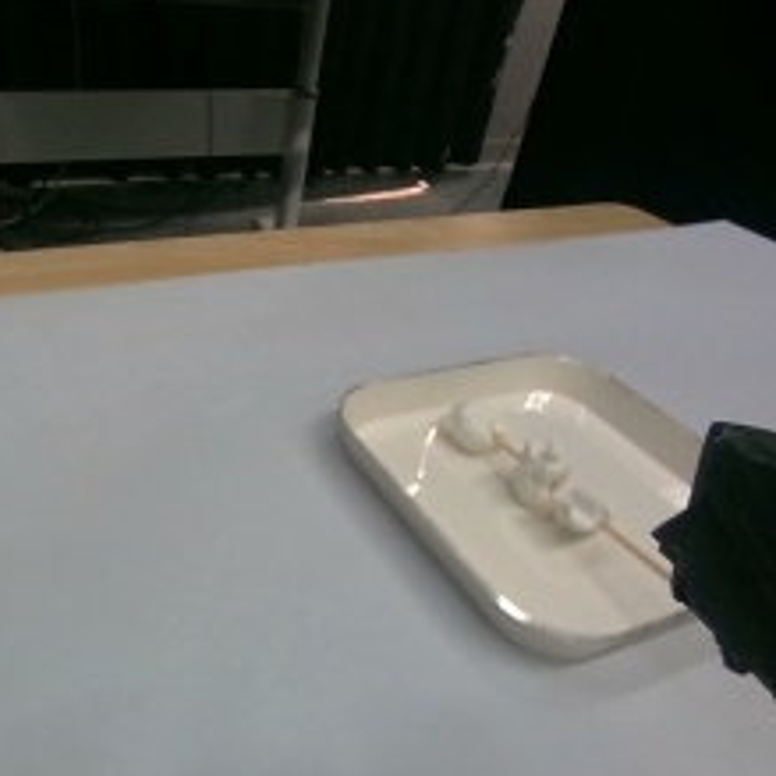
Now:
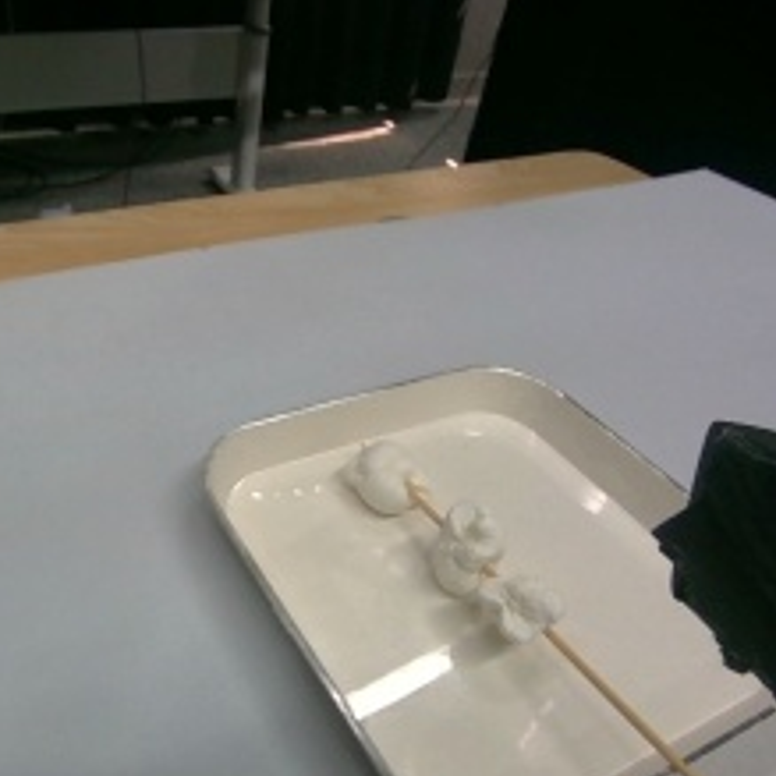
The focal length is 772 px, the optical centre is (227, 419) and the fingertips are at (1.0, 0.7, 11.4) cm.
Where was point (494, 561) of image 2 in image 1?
[562, 478]
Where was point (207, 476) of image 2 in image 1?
[342, 418]
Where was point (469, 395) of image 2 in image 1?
[536, 375]
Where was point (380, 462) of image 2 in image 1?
[470, 412]
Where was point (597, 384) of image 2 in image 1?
[637, 377]
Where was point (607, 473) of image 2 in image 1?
[653, 441]
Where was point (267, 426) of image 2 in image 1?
[383, 385]
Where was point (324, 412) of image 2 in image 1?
[425, 377]
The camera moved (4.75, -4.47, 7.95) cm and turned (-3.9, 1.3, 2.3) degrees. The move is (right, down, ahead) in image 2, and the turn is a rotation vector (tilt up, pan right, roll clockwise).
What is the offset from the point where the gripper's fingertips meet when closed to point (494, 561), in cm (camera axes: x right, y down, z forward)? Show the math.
Same point in image 1: (562, 478)
Lens distortion: small
Corrected for the turn = (562, 478) rotated by (3.9, -1.3, -2.3) degrees = (542, 412)
Shift in y = 412 - 561 = -149 px
Pixels from centre = 412 - 419 = -7 px
Depth = (focal length × move down - pixels from centre × move ahead) / shift = (772 × (-4.47) - (-7) × 7.95) / (-149) = (-3450.84 - (-55.65)) / (-149) = -3395.19 / (-149) = 22.8 cm
Right of the camera = (x - centre x) × depth / focal length = (494 - 227) × 22.8 / 772 = 7.9 cm
Down from the camera = (y - centre y) × depth / focal length = (561 - 419) × 22.8 / 772 = 4.2 cm
Offset = (right, down, depth) - fingertips = (7.9, 4.2, 22.8) - (1.0, 0.7, 11.4) = (6.9, 3.5, 11.4) cm
Would closing now pinch that exact spot? no
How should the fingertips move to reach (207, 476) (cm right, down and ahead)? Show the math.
Same point in image 1: (342, 418)
Lens distortion: small
Corrected for the turn = (342, 418) rotated by (3.9, -1.3, -2.3) degrees = (323, 361)
Shift in x = 323 - 207 = 116 px
Pixels from centre = 323 - 227 = 96 px
Depth = (focal length × move right - pixels from centre × move ahead) / shift = (772 × 4.75 - 96 × 7.95) / 116 = (3667 - 763.2) / 116 = 2903.8 / 116 = 25.0 cm
Right of the camera = (x - centre x) × depth / focal length = (207 - 227) × 25.0 / 772 = -0.6 cm
Down from the camera = (y - centre y) × depth / focal length = (476 - 419) × 25.0 / 772 = 1.8 cm
Offset = (right, down, depth) - fingertips = (-0.6, 1.8, 25.0) - (1.0, 0.7, 11.4) = (-1.6, 1.1, 13.6) cm
Would closing now pinch that exact spot? no
